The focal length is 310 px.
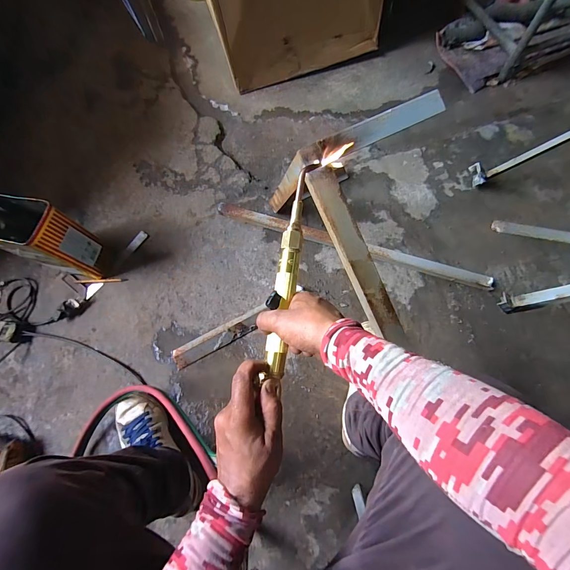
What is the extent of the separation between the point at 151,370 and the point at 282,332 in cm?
58.1

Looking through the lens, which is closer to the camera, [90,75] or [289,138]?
[289,138]

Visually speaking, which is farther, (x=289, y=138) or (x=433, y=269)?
(x=289, y=138)

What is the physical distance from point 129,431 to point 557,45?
5.856 ft

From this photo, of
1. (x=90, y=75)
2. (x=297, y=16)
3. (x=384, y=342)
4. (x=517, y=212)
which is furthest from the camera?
(x=90, y=75)

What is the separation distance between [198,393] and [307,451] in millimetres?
292

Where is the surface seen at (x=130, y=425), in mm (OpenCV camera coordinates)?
(-345, 314, 685)

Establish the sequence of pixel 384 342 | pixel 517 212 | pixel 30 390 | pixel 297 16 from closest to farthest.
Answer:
pixel 384 342, pixel 30 390, pixel 517 212, pixel 297 16

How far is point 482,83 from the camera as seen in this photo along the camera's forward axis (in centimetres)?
109.5

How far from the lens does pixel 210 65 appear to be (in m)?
1.231

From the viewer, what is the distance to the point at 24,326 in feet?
2.711

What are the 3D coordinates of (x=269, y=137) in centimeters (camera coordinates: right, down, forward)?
(-5.2, -51.1, 106.3)

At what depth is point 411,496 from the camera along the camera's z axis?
0.920 feet

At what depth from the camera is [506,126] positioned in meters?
1.026

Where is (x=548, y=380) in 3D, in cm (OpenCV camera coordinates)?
(62.0, 22.3, 72.2)

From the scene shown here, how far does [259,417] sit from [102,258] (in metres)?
0.765

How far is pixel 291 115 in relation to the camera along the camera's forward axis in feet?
3.576

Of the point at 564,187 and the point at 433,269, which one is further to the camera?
the point at 564,187

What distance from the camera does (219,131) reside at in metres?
1.070

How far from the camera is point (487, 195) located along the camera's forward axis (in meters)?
0.880

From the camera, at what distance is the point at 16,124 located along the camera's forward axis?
3.507ft

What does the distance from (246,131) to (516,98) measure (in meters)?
0.956

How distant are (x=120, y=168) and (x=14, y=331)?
58.2cm
